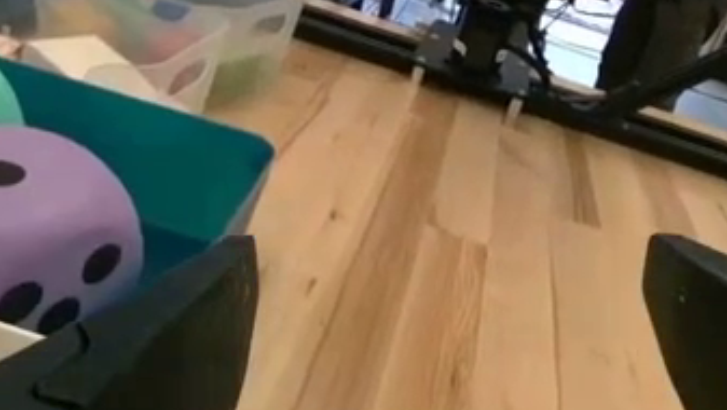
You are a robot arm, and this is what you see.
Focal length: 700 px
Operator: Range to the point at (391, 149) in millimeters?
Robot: 560
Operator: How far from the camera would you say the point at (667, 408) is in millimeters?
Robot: 369
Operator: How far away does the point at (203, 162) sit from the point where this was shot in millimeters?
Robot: 373
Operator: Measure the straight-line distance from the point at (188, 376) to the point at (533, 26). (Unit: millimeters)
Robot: 664
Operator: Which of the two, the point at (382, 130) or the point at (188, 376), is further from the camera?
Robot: point at (382, 130)
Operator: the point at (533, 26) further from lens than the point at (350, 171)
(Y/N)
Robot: Y
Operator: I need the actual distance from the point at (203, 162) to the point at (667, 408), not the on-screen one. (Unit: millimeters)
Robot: 277
